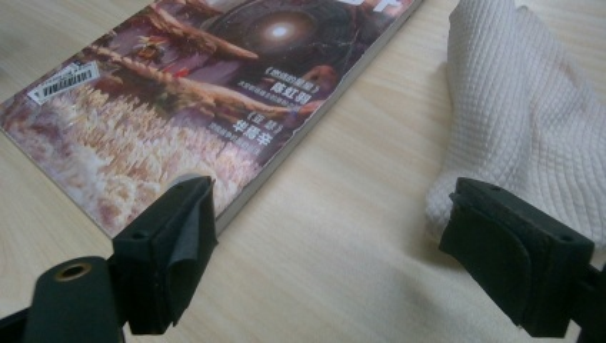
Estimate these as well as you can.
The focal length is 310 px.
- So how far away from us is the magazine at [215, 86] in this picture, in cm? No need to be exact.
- about 19 centimeters
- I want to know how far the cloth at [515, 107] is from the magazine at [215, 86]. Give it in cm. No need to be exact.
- about 16 centimeters
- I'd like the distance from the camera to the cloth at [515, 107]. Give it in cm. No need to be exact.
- about 13 centimeters
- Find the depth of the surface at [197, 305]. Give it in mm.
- about 130 millimeters
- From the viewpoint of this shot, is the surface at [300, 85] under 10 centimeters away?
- no
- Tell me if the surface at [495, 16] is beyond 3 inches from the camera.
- yes
